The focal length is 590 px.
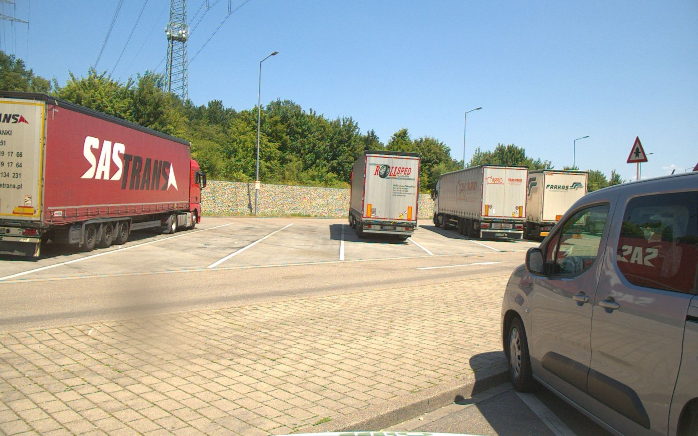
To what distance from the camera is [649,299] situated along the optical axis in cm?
328

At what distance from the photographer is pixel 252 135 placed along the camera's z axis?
52.0 meters

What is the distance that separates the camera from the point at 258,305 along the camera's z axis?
8.31 meters

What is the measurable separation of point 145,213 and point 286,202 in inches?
1145

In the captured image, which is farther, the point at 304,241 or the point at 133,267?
the point at 304,241

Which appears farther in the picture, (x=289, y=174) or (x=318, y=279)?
(x=289, y=174)

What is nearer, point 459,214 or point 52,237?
point 52,237

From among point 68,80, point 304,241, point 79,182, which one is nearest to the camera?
point 79,182

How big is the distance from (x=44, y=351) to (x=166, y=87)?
4492cm

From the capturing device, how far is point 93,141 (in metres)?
17.3

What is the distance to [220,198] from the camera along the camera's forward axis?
46321 millimetres

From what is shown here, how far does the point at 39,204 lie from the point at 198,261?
4248 millimetres

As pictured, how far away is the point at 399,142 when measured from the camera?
6418 cm

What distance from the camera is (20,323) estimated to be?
7.43m

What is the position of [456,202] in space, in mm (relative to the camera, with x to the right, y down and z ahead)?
(6736, -762, 39072)

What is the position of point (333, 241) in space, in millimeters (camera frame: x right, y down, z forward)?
(-942, 1148, 26169)

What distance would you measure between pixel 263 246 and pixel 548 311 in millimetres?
18109

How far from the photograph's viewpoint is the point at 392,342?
21.3ft

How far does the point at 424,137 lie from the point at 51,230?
6098 cm

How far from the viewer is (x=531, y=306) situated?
16.5 ft

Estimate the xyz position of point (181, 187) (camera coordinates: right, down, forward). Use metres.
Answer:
(-7.88, -1.17, 26.70)

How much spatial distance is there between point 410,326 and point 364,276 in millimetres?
6630

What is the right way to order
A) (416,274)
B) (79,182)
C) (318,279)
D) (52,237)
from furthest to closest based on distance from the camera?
(52,237), (79,182), (416,274), (318,279)
